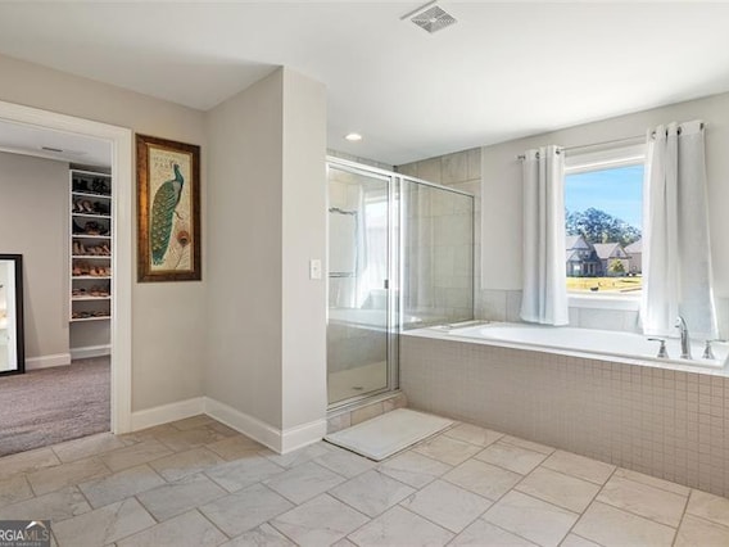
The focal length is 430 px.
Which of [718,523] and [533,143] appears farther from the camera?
[533,143]

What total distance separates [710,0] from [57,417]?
186 inches

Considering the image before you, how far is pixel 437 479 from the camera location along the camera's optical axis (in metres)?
2.26

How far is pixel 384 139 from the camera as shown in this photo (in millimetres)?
4070

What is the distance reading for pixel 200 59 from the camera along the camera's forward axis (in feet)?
8.38

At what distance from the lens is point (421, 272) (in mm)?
3989

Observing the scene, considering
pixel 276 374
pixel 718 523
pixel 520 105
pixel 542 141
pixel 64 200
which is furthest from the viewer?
pixel 64 200

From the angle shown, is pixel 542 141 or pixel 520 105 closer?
pixel 520 105

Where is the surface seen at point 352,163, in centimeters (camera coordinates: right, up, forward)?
(-9, 82, 321)

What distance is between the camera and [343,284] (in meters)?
3.27

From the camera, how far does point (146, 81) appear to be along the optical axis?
286cm

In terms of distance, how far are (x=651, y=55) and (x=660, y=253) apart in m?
1.38

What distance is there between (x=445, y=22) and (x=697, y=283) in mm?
2452

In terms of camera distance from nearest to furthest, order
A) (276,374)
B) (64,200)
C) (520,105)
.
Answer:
1. (276,374)
2. (520,105)
3. (64,200)

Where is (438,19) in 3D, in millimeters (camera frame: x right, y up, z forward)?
(368, 1256, 2100)

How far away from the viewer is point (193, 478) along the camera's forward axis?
2.32 meters

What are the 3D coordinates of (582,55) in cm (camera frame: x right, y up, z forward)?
(126, 126, 242)

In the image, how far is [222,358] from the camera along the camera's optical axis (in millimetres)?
3189

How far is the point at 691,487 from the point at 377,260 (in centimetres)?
246

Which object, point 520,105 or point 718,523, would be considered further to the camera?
point 520,105

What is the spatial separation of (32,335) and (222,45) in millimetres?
4227

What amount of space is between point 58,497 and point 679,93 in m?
4.42

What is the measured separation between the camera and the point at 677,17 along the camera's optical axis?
80.2 inches
